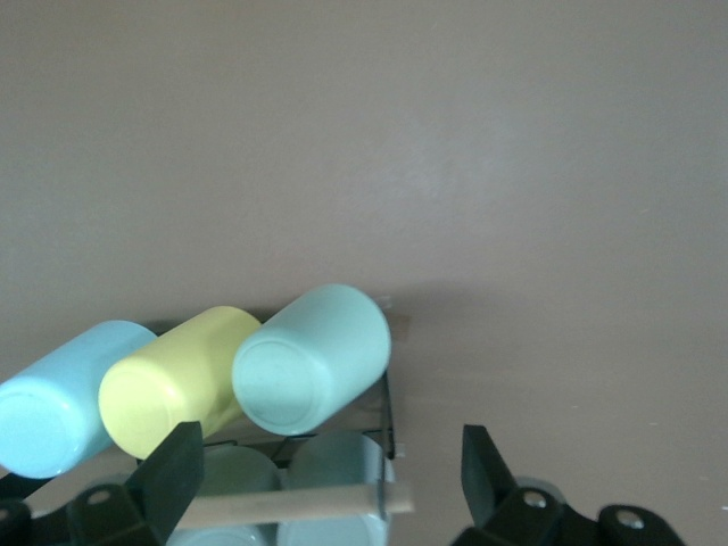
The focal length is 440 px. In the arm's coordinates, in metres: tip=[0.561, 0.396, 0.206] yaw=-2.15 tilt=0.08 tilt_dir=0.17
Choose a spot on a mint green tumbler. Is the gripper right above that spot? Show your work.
Mint green tumbler: at (322, 352)
Spot straight below the gripper: (351, 382)
Gap right in the picture ≈ -0.013 m
Gap up in the picture ≈ 0.019 m
Picture right, in the arm's axes = (cos(yaw), sin(yaw)) = (cos(-2.15), sin(-2.15)) = (-0.547, -0.837)
Picture up, in the arm's axes = (-sin(yaw), cos(yaw)) = (0.837, -0.547)
Move = gap right × picture right + gap up × picture up = -0.013 × (-0.547, -0.837) + 0.019 × (0.837, -0.547) = (0.023, 0.000) m
New position = tip + move = (0.561, 0.396) + (0.023, 0.000) = (0.584, 0.396) m
Length of the move = √(0.023² + 0.000²) = 0.023 m
Lined up (within 0.02 m)? 0.023 ≥ 0.02, so no
